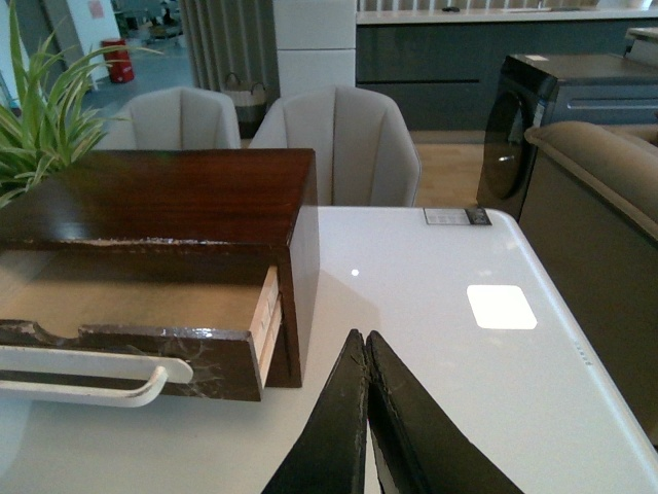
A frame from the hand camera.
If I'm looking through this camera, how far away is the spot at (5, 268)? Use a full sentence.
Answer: The spot at (5, 268) appears at a camera distance of 43.7 centimeters.
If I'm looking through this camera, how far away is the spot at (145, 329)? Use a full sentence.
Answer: The spot at (145, 329) appears at a camera distance of 30.8 centimeters.
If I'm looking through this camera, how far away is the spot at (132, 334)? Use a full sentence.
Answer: The spot at (132, 334) appears at a camera distance of 30.7 centimeters.
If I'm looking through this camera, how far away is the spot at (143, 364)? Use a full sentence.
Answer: The spot at (143, 364) appears at a camera distance of 31.6 centimeters.
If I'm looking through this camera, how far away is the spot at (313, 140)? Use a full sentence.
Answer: The spot at (313, 140) appears at a camera distance of 106.4 centimeters.
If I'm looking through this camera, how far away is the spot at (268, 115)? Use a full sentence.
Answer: The spot at (268, 115) appears at a camera distance of 103.4 centimeters.
